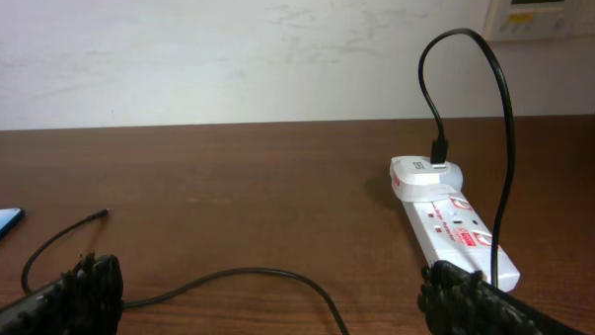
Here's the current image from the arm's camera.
**Distance from the jaw tips to the white adapter @ 452,232 along the approach axis in centimeters?**
18.0 centimetres

**Identify whether the white adapter @ 452,232 is left or right of the gripper in the image.**
right

